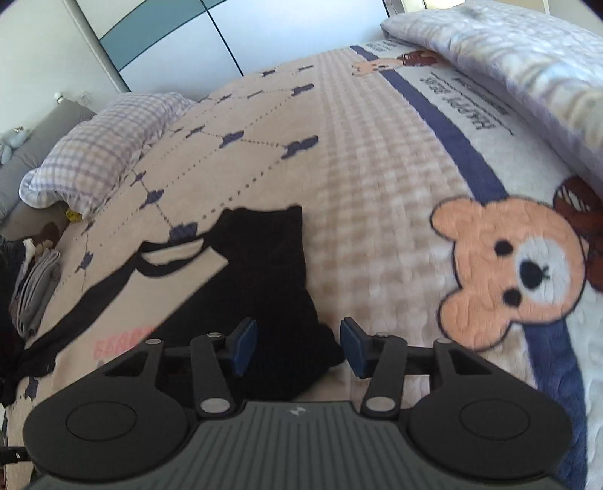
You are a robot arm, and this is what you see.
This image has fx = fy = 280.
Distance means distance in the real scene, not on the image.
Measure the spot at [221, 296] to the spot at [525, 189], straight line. 273 millimeters.
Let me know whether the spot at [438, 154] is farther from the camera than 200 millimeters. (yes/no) Yes.
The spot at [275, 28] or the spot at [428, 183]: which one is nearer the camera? The spot at [428, 183].
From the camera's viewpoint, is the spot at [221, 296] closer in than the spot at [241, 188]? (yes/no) Yes.
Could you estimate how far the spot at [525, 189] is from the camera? 172 millimeters.
